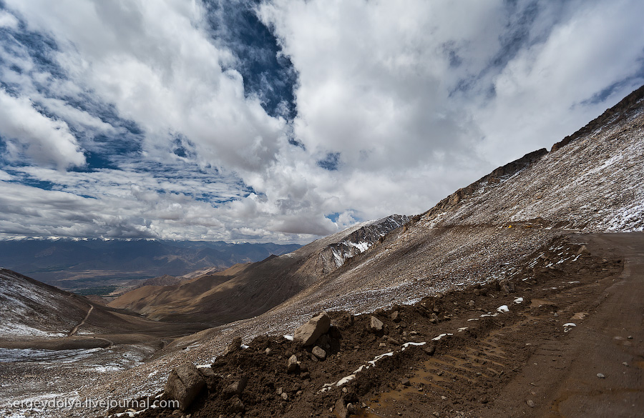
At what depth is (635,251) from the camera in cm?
1499

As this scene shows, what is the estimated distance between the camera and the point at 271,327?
17.0m

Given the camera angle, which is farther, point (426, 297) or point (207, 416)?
point (426, 297)

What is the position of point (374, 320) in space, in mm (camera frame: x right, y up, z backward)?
(2055, -4361, -9547)

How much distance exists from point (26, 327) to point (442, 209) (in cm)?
8963

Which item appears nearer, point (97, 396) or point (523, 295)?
point (97, 396)

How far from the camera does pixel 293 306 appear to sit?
28891 millimetres

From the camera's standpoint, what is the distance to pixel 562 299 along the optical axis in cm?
1077

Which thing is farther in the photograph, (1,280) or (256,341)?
(1,280)

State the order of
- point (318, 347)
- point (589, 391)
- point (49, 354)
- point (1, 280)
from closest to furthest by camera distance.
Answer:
point (589, 391)
point (318, 347)
point (49, 354)
point (1, 280)

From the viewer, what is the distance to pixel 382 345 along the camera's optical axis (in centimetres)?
836

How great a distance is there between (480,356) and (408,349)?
6.59ft

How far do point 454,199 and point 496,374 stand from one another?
59788mm

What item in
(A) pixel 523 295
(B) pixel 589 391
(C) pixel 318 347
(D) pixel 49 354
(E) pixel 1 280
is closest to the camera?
(B) pixel 589 391

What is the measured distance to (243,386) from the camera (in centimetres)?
655

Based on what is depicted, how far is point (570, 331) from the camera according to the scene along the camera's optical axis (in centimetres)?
787

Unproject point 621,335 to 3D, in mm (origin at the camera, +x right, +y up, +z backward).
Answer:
(8774, -3711, -7160)

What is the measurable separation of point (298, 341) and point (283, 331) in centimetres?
678

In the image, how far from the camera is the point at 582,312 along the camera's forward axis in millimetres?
9102

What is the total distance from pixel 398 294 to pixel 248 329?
41.3 ft

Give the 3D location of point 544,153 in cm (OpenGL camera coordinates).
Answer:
(5410, 1359, -5950)

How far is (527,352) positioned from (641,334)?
336 cm

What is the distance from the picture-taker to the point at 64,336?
45531mm
